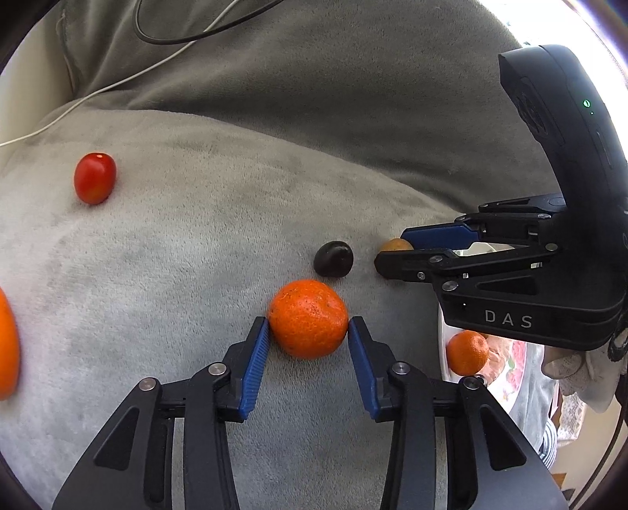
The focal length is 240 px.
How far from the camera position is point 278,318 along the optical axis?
0.355ft

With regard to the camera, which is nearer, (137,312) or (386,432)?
(137,312)

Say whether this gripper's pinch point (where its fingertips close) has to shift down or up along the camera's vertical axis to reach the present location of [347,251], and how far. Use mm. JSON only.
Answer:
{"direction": "up", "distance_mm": 40}

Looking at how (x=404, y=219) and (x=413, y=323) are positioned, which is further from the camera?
(x=404, y=219)

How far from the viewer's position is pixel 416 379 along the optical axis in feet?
0.224

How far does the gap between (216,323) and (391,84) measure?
204 mm

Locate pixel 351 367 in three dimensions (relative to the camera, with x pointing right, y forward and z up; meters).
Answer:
(0.026, 0.135, -0.065)

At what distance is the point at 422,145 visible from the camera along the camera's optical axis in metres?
0.199

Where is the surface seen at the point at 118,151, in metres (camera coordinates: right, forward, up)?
(-0.138, 0.120, 0.079)

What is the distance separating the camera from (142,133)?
13.0 cm

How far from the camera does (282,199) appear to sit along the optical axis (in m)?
0.155

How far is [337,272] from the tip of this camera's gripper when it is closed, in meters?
0.034

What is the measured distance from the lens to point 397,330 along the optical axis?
0.155 metres

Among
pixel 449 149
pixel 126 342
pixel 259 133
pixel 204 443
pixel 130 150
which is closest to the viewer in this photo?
pixel 204 443

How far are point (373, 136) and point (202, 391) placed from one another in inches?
9.16

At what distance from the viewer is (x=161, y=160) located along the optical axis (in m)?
0.131

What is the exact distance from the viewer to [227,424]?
100 millimetres

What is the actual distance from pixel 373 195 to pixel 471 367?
158 millimetres

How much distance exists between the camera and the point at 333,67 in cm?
13.3

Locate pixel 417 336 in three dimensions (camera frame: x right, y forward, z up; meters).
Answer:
(0.080, 0.159, -0.056)

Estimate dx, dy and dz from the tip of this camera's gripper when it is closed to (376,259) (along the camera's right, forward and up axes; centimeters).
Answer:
(4.4, 2.2, 3.5)

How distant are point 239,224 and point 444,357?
0.494 feet

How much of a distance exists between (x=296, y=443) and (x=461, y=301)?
113 millimetres

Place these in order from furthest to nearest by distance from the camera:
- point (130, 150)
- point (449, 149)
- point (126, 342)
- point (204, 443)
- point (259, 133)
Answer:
point (449, 149)
point (259, 133)
point (130, 150)
point (126, 342)
point (204, 443)

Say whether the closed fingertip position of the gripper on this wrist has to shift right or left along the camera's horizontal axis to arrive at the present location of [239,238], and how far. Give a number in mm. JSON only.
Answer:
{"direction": "left", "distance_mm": 41}

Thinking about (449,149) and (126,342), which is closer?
(126,342)

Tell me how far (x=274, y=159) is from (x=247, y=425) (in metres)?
0.172
